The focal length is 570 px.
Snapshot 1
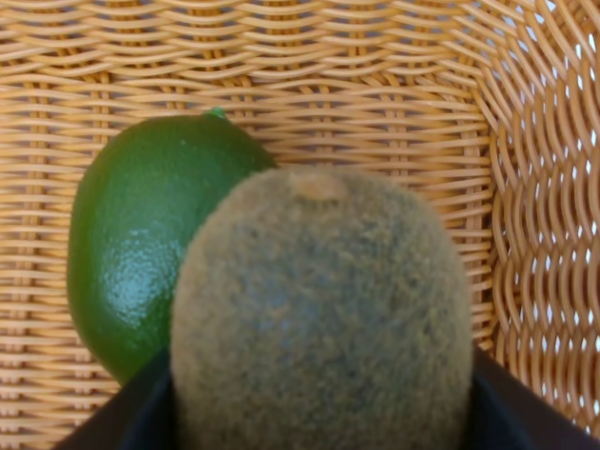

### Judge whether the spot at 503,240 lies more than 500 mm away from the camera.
no

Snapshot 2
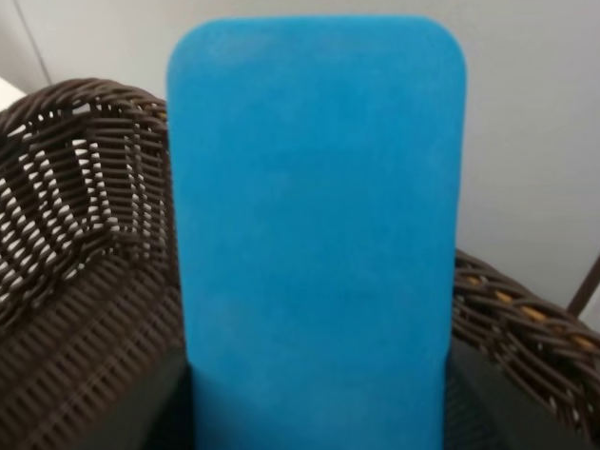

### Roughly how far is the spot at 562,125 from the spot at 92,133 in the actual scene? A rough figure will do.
Straight line: 250 mm.

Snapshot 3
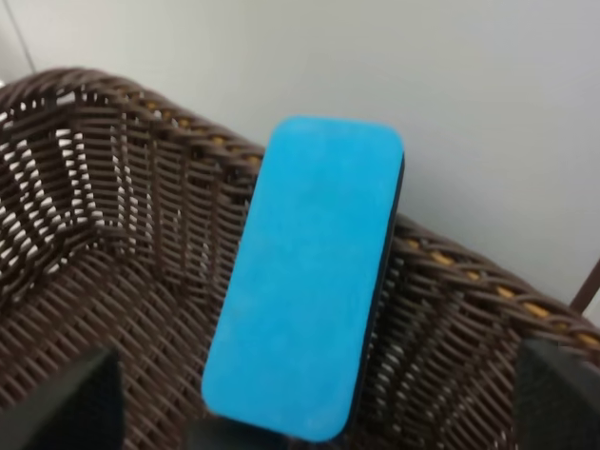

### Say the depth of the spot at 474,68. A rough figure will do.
The depth is 253 mm.

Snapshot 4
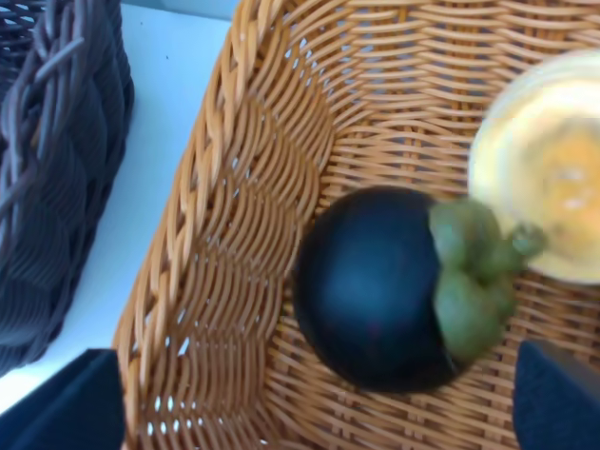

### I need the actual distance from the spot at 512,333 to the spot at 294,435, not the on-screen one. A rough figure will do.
I'd say 90 mm.

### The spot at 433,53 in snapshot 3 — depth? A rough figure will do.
260 mm.

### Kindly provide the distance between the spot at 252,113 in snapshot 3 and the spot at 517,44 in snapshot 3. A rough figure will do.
It's about 151 mm.

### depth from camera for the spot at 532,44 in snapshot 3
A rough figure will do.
It's 231 mm away.

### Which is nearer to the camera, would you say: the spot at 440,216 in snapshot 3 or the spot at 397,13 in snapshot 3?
The spot at 397,13 in snapshot 3, by the look of it.

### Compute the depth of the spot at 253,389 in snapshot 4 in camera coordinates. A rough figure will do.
96 mm from the camera.

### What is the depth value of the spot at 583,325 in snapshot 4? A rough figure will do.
About 215 mm.

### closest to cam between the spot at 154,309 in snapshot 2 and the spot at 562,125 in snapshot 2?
It's the spot at 562,125 in snapshot 2.

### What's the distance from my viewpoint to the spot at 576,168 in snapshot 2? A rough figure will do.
Its depth is about 281 mm.

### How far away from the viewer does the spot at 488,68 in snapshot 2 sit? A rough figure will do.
Roughly 274 mm.

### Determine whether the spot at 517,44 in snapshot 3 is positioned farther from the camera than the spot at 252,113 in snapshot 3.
no

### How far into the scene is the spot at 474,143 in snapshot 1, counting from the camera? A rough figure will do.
Depth: 216 mm.

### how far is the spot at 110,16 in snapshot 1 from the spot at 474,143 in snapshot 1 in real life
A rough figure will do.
Just about 140 mm.

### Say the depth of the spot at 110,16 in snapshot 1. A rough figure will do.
I'd say 207 mm.

